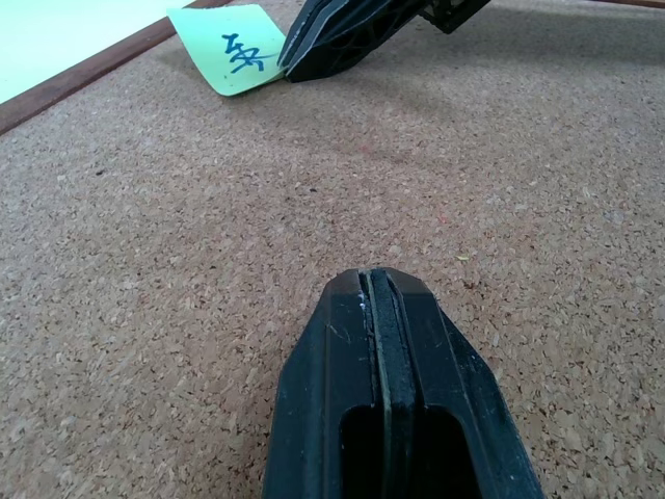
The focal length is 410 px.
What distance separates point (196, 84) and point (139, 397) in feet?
0.49

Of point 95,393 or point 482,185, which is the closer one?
point 95,393

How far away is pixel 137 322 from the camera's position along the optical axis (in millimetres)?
106

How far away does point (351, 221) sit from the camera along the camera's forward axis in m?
0.13

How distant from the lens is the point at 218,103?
0.582 feet

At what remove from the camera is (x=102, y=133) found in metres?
0.16

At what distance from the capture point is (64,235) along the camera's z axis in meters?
0.13

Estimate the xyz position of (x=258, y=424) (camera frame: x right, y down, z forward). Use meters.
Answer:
(-0.016, 0.037, 0.088)

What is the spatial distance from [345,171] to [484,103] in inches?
2.91

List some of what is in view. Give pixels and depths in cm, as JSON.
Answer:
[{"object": "note", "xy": [234, 58], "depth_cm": 19.7}]

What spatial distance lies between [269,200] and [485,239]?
69 millimetres

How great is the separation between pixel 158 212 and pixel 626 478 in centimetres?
13.8

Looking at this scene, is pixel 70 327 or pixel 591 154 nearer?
pixel 70 327

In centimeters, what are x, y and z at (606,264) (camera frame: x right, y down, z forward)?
(7.7, 0.4, 11.4)

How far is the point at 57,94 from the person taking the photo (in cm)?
18.3

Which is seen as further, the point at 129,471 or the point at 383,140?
the point at 383,140

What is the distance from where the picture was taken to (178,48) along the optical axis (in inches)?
8.52

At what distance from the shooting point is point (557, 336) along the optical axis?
0.10m
